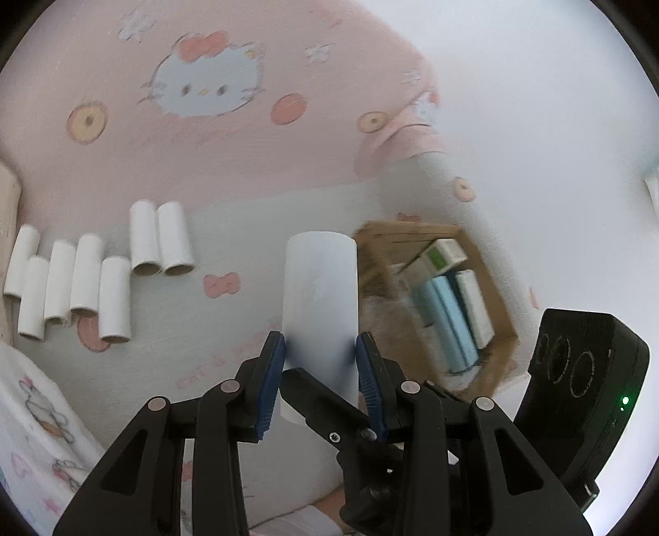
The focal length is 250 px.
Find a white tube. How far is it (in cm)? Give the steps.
Location: (321, 317)
Opposite edges: (282, 319), (358, 319)
Size in the image = 358 - 282 = 76 px
Physical size ≈ 4.0 cm
Depth = focal length · physical size / size in the image = 250 · 4.0 / 76 = 13.2 cm
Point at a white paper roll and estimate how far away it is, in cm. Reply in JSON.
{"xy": [115, 270], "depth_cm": 22.5}
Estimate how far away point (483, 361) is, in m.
0.339
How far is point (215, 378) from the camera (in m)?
0.272
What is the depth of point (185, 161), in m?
0.340
